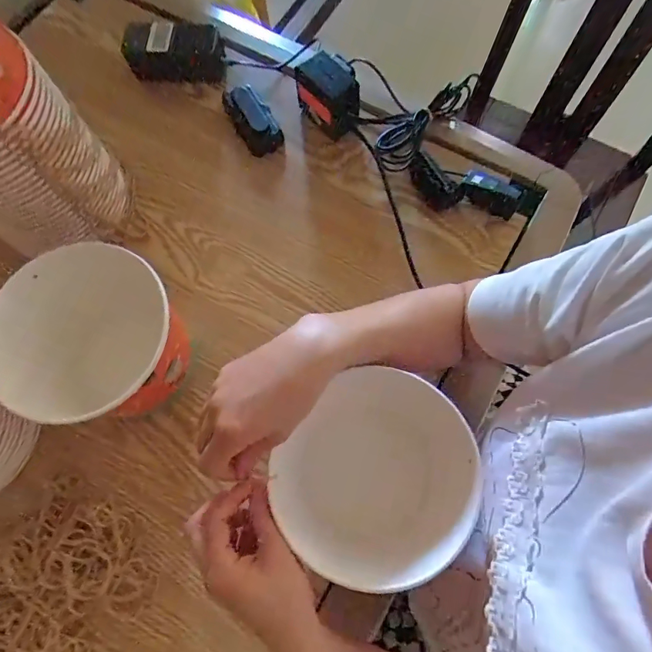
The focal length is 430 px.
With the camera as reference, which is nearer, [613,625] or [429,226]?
[613,625]

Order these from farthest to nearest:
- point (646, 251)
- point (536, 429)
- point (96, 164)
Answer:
point (96, 164), point (536, 429), point (646, 251)

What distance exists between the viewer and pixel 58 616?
0.409 metres

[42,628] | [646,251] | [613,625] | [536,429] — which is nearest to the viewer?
[613,625]

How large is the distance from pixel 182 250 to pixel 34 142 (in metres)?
0.192

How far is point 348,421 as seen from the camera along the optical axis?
0.492 metres

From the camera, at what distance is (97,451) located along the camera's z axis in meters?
0.475

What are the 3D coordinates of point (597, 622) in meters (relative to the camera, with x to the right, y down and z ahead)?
(0.149, 0.162, 0.237)

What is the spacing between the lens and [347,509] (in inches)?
18.42

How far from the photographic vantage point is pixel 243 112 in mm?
606

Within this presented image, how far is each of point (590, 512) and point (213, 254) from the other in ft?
1.539

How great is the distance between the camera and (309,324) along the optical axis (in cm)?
32.9

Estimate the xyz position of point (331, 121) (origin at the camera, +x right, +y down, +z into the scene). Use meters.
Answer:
(0.007, -0.274, 0.580)

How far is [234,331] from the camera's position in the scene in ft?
1.696

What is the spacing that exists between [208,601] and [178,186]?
19.61 inches

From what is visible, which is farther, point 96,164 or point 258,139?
point 258,139

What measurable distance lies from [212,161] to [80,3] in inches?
15.06

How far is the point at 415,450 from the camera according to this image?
1.556 feet

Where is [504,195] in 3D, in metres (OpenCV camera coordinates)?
(0.220, -0.161, 0.533)

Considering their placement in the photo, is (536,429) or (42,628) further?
(42,628)

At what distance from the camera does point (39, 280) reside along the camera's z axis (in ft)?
1.359

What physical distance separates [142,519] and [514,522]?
356 mm

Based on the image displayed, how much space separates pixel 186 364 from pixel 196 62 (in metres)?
0.432
